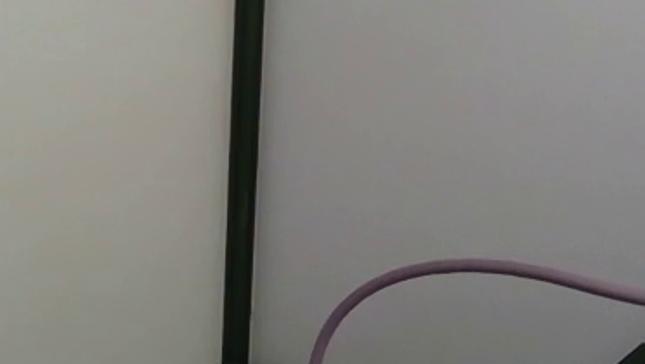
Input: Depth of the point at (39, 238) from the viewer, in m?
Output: 0.794
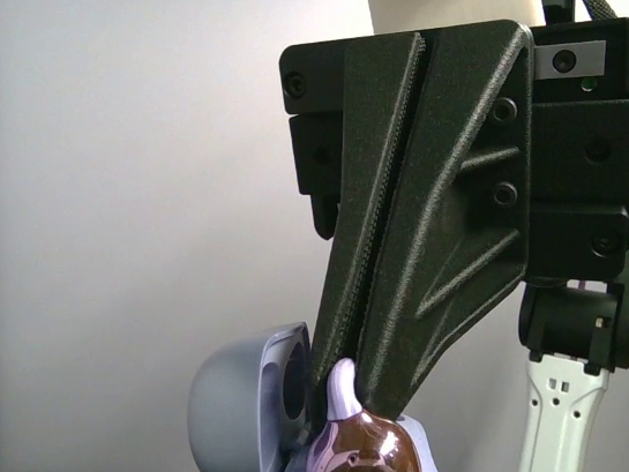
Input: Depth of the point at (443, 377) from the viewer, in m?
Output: 0.705
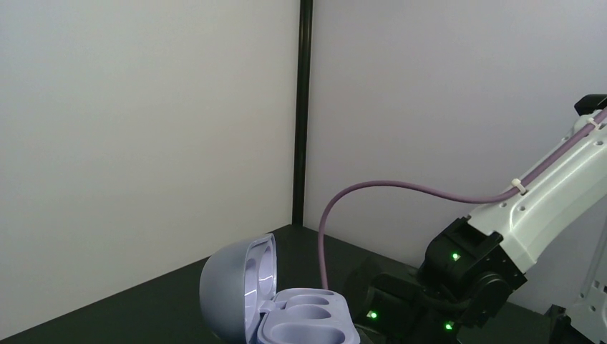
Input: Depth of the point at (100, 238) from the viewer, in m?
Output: 0.633
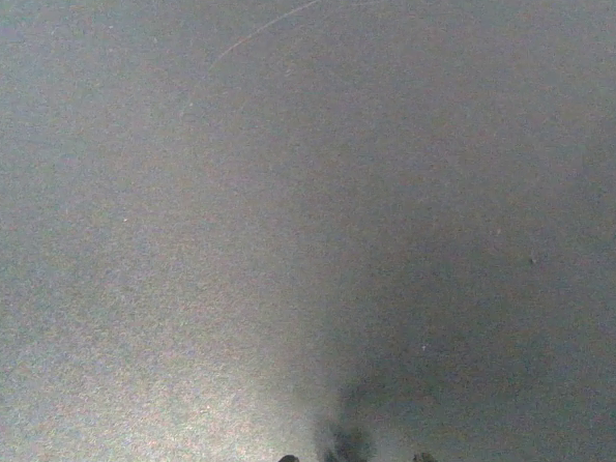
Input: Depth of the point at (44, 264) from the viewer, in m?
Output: 0.149
